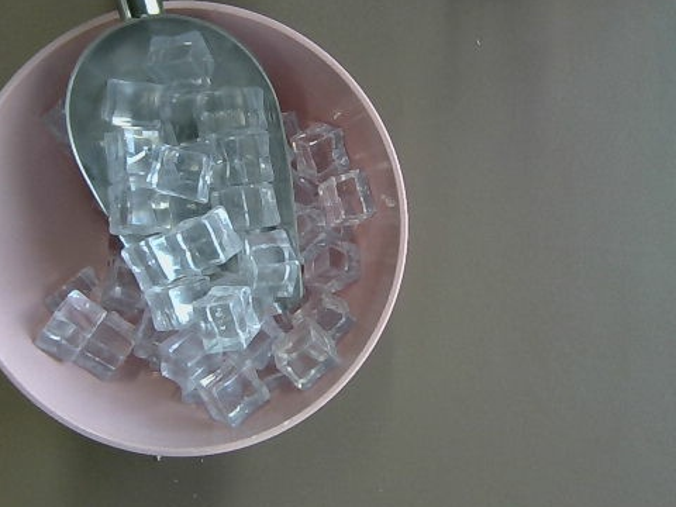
1. Q: distance between the surface at (259, 113) and the surface at (509, 209) in centimeters?
16.6 centimetres.
2. I'm wondering how far the surface at (192, 158) is from the surface at (154, 324). I need it in centimeters.
7.9 centimetres.
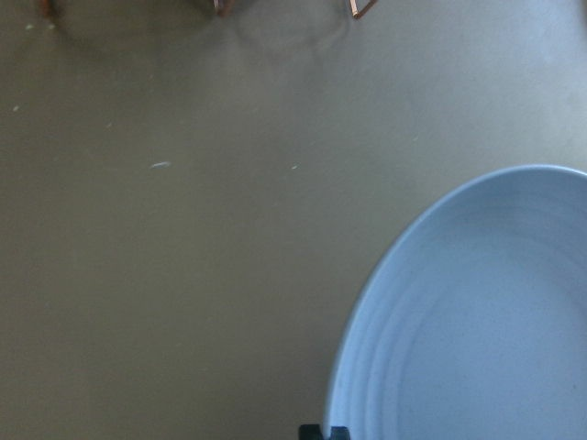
3. Q: distance between the surface at (438, 167) and the surface at (258, 188) in centimeters?
15.2 centimetres.
4. I'm wondering how far the surface at (552, 341) is from the surface at (288, 314). I need it in centimeters.
15.0 centimetres.
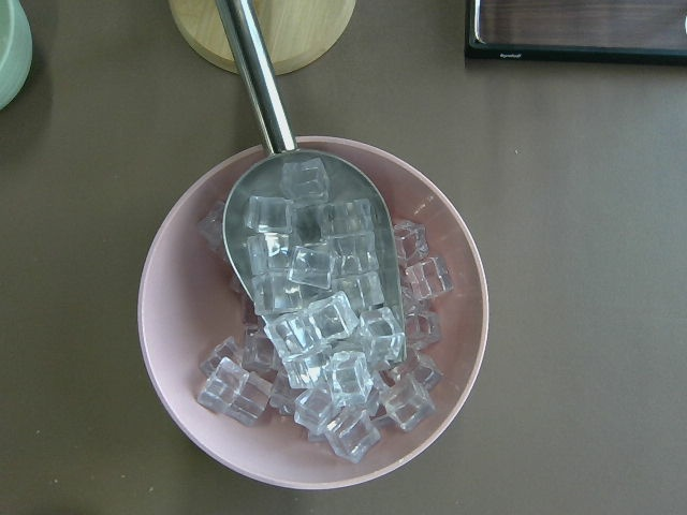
5. Q: distance between the surface at (485, 166) and the surface at (191, 306) in centimeters?
24.0 centimetres.
6. I'm wondering how far the surface at (235, 235) is from the surface at (86, 302). I need it in centimeters.
17.0 centimetres.
